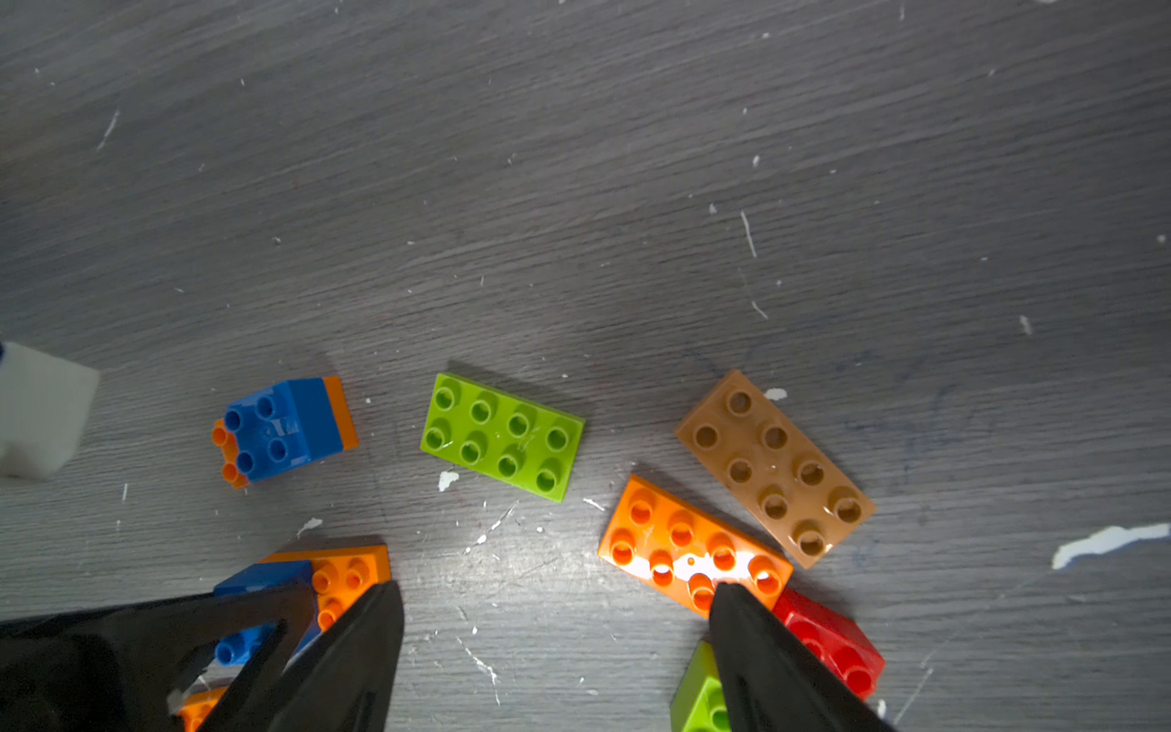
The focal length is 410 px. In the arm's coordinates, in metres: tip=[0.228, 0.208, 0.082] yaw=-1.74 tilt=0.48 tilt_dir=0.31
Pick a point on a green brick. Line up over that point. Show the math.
Green brick: pixel (494, 433)
Spot straight below the gripper: (613, 497)
Error right in the image ≈ -0.046 m
Error up in the image ≈ 0.024 m
Image right, in the arm's axes = (cos(yaw), sin(yaw)) = (cos(-1.74), sin(-1.74)) = (-0.168, -0.986)
Image up, in the arm's axes = (-sin(yaw), cos(yaw)) = (0.986, -0.168)
Move = error right · image right + error up · image up = -0.046 · (-0.168, -0.986) + 0.024 · (0.986, -0.168) = (0.031, 0.041) m
Target = tip + move = (0.228, 0.208) + (0.031, 0.041) = (0.259, 0.249) m
Length of the move = √(0.031² + 0.041²) = 0.051 m
Lined up before moving (within 0.02 m)? 0.051 ≥ 0.02, so no
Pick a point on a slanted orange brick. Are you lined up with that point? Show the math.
Slanted orange brick: pixel (665, 542)
Spot straight below the gripper: (613, 497)
Error right in the image ≈ 0.020 m
Error up in the image ≈ -0.012 m
Image right, in the arm's axes = (cos(yaw), sin(yaw)) = (cos(-1.74), sin(-1.74)) = (-0.168, -0.986)
Image up, in the arm's axes = (-sin(yaw), cos(yaw)) = (0.986, -0.168)
Move = error right · image right + error up · image up = 0.020 · (-0.168, -0.986) + (-0.012) · (0.986, -0.168) = (-0.015, -0.018) m
Target = tip + move = (0.228, 0.208) + (-0.015, -0.018) = (0.213, 0.190) m
Length of the move = √((-0.015)² + (-0.018)²) = 0.023 m
Lined up (within 0.02 m)? 0.023 ≥ 0.02, so no
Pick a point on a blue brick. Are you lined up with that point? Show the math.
Blue brick: pixel (282, 423)
Spot straight below the gripper: (613, 497)
Error right in the image ≈ -0.125 m
Error up in the image ≈ 0.027 m
Image right, in the arm's axes = (cos(yaw), sin(yaw)) = (cos(-1.74), sin(-1.74)) = (-0.168, -0.986)
Image up, in the arm's axes = (-sin(yaw), cos(yaw)) = (0.986, -0.168)
Move = error right · image right + error up · image up = -0.125 · (-0.168, -0.986) + 0.027 · (0.986, -0.168) = (0.048, 0.119) m
Target = tip + move = (0.228, 0.208) + (0.048, 0.119) = (0.276, 0.327) m
Length of the move = √(0.048² + 0.119²) = 0.128 m
Lined up (within 0.02 m)? 0.128 ≥ 0.02, so no
